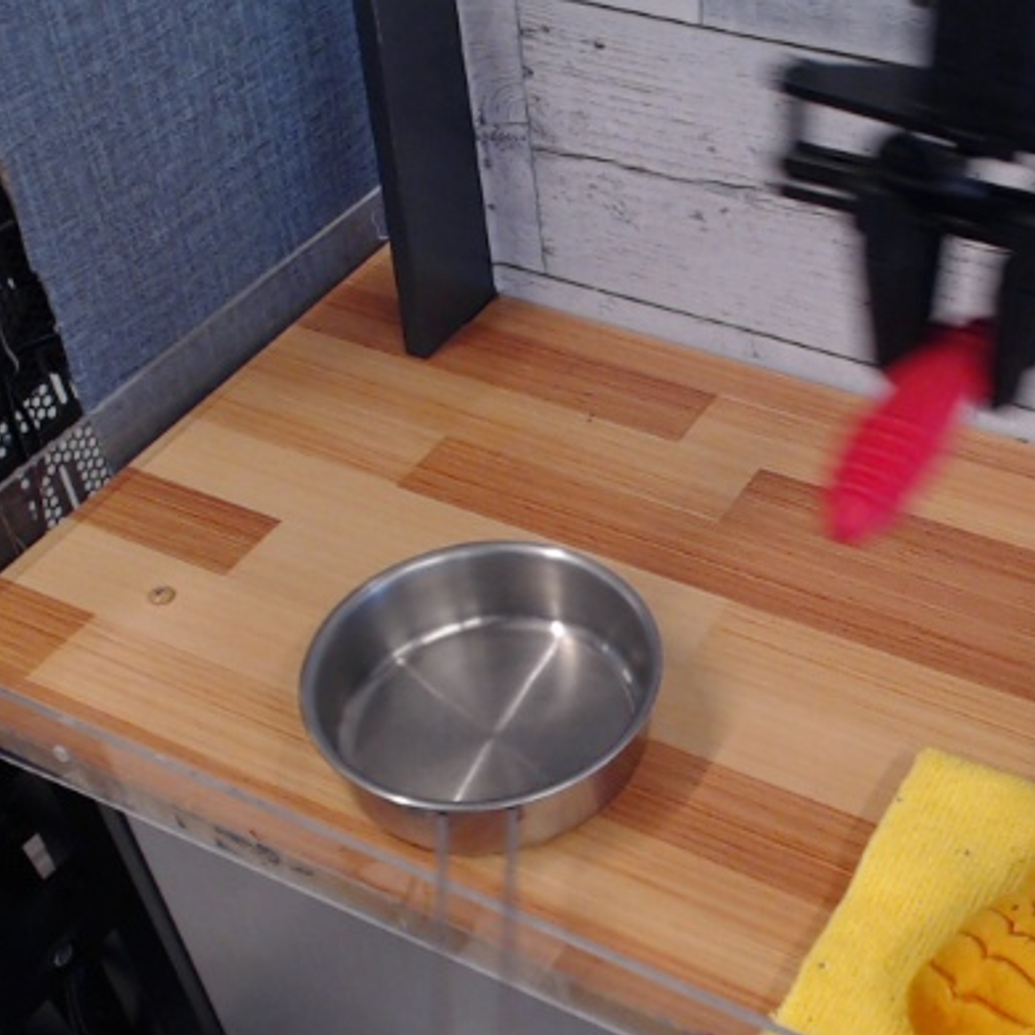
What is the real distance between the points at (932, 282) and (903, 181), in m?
0.03
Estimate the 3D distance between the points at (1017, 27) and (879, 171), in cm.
4.7
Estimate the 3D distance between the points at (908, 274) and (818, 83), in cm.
4.7
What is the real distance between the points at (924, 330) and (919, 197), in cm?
4.1
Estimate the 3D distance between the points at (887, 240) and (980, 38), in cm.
5.0
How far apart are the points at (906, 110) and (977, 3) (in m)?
0.03
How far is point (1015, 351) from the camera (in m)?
0.37
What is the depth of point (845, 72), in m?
0.37
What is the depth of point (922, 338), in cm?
39.4
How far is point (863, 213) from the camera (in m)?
0.37
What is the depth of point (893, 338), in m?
0.38
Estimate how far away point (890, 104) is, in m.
0.35
